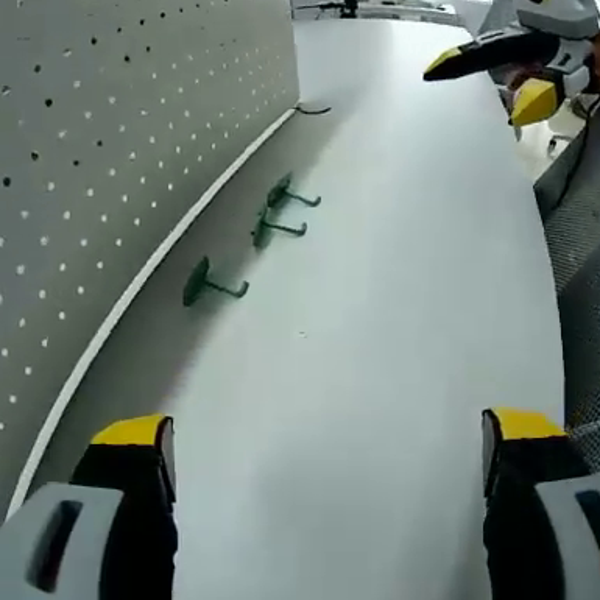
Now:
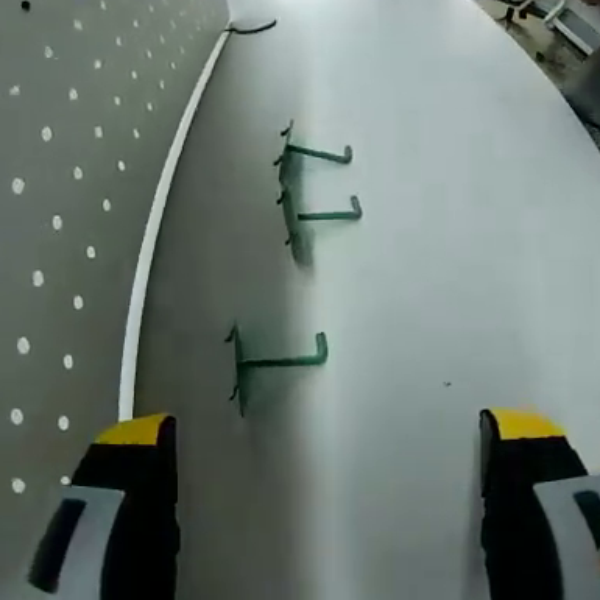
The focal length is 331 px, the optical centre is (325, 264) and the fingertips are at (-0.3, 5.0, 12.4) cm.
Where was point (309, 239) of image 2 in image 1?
[268, 237]
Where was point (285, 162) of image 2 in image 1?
[277, 197]
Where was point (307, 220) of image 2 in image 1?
[270, 227]
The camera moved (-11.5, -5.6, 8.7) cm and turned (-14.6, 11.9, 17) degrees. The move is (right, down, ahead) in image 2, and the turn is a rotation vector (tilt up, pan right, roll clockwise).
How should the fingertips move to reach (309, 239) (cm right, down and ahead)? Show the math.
Same point in image 1: (268, 237)
Lens distortion: small
With the camera's turn undone = (268, 237) rotated by (14.6, -11.9, -17) degrees = (170, 176)
Parallax in x = 170 - 309 = -139 px
Pixels from centre = 170 - 325 = -155 px
Depth = (focal length * move right - pixels from centre * move ahead) / parallax = (331 * (-11.5) - (-155) * 8.7) / (-139) = (-3806.5 - (-1348.5)) / (-139) = -2458 / (-139) = 17.7 cm
Right of the camera = (x - centre x) * depth / focal length = (309 - 325) * 17.7 / 331 = -0.9 cm
Down from the camera = (y - centre y) * depth / focal length = (239 - 264) * 17.7 / 331 = -1.3 cm
From the fingertips = (right, down, depth) - fingertips = (-0.9, -1.3, 17.7) - (-0.3, 5.0, 12.4) = (-0.6, -6.3, 5.3) cm
Between the fingers? no
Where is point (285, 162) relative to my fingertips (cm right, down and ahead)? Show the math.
Same point in image 1: (277, 197)
Lens distortion: small
With the camera's turn undone = (277, 197) rotated by (14.6, -11.9, -17) degrees = (162, 127)
Parallax in x = 162 - 285 = -123 px
Pixels from centre = 162 - 325 = -163 px
Depth = (focal length * move right - pixels from centre * move ahead) / parallax = (331 * (-11.5) - (-163) * 8.7) / (-123) = (-3806.5 - (-1418.1)) / (-123) = -2388.4 / (-123) = 19.4 cm
Right of the camera ≈ -2.4 cm
Down from the camera ≈ -6.2 cm
From the fingertips = (right, down, depth) - fingertips = (-2.4, -6.2, 19.4) - (-0.3, 5.0, 12.4) = (-2.1, -11.2, 7.0) cm
Between the fingers? no
